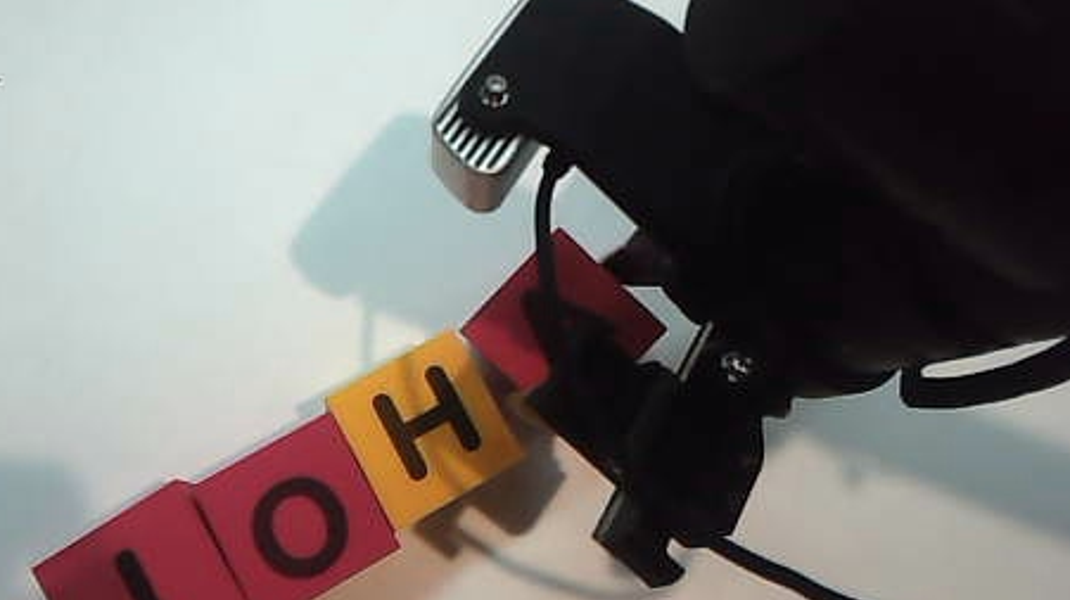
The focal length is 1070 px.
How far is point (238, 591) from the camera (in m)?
0.344
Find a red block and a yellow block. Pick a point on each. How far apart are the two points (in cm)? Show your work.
Red block: pixel (143, 594), depth ≈ 34.2 cm
Yellow block: pixel (421, 420), depth ≈ 36.3 cm
Difference in the image plane ≈ 10.1 cm
Depth difference = 36.3 - 34.2 = 2.1 cm
Straight-line distance = √(difference in the image plane² + depth difference²) = √(10.1² + 2.1²) = 10.3 cm
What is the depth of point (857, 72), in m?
0.168
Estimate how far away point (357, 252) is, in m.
0.426
